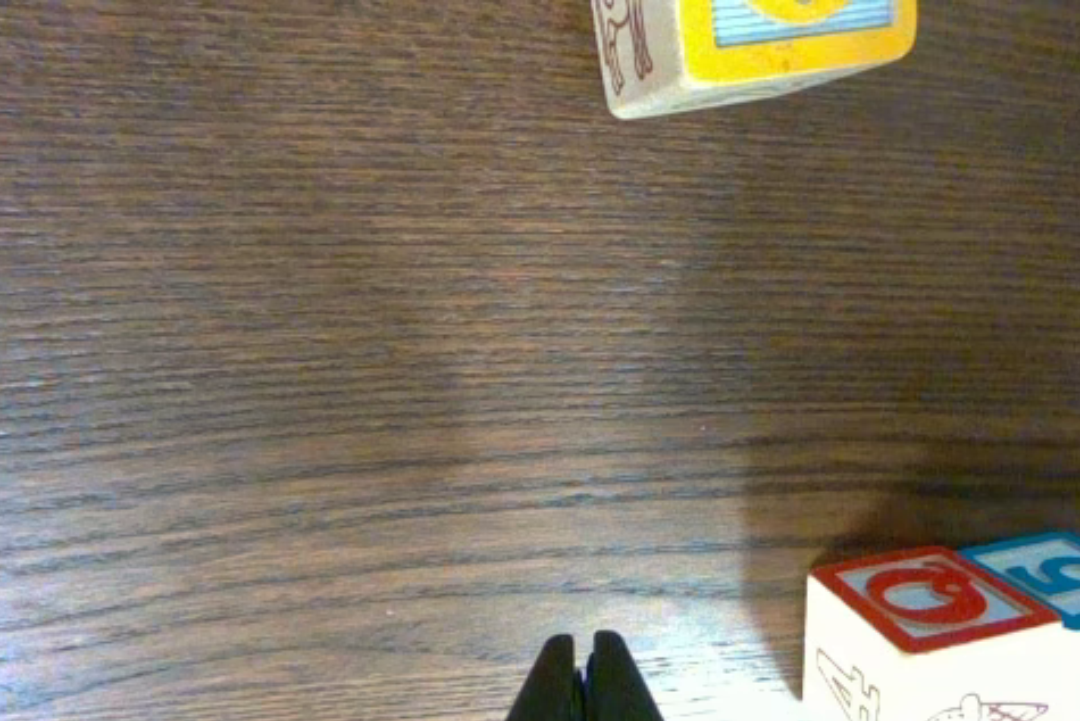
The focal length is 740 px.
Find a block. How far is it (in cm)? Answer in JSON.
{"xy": [692, 53], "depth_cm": 8.1}
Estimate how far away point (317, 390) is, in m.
0.108
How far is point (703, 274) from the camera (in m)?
0.119
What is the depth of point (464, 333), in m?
0.112
